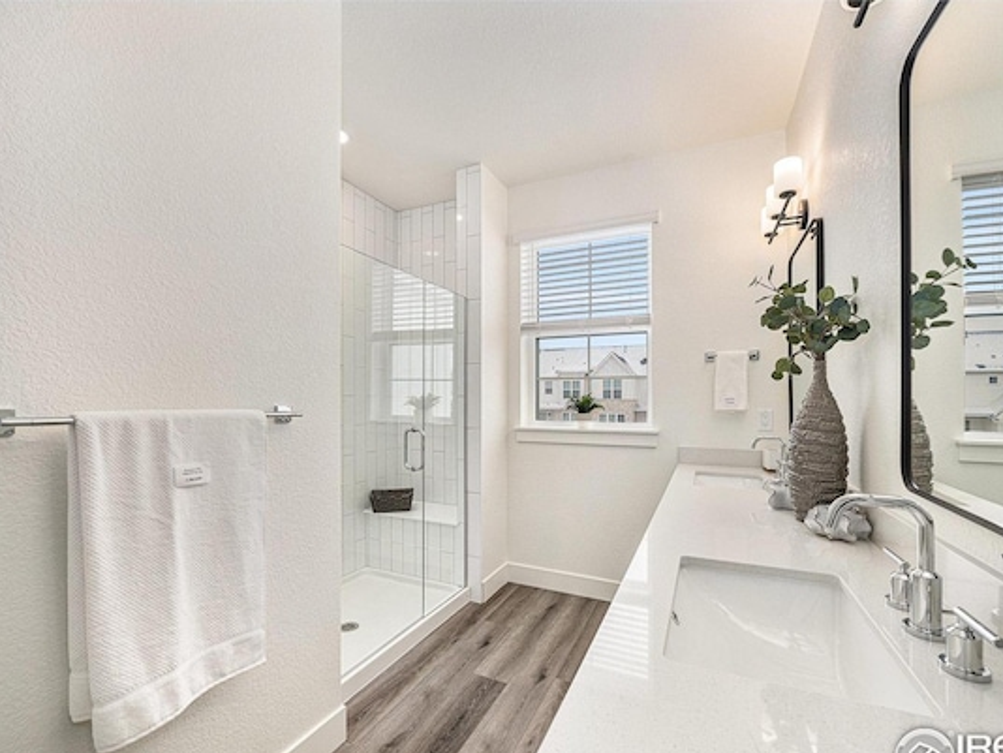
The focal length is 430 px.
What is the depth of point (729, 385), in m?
2.293
